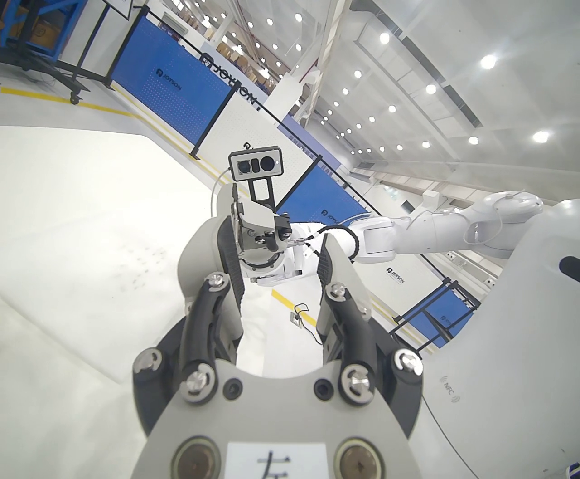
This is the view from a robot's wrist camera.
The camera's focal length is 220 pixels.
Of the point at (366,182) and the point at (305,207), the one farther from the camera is the point at (366,182).
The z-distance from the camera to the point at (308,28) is 470 cm.
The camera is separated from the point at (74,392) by 18 cm.
